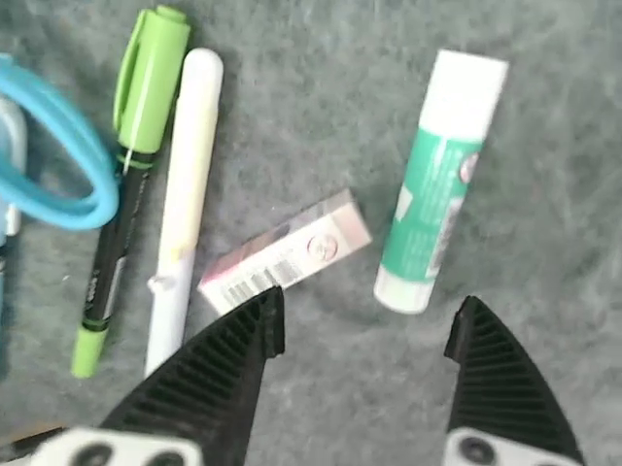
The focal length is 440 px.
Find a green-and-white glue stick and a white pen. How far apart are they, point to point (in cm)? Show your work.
Green-and-white glue stick: pixel (438, 183), depth ≈ 14.1 cm
White pen: pixel (185, 204), depth ≈ 14.9 cm
Difference across the image ≈ 8.4 cm
Depth difference = 14.9 - 14.1 = 0.8 cm
Distance = √(difference across the image² + depth difference²) = √(8.4² + 0.8²) = 8.4 cm
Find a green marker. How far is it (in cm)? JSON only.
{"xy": [126, 176], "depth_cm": 14.8}
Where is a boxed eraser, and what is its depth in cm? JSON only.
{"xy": [287, 252], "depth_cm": 15.3}
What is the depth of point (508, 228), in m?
0.16
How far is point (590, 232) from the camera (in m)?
0.16
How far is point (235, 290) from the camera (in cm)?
15.9
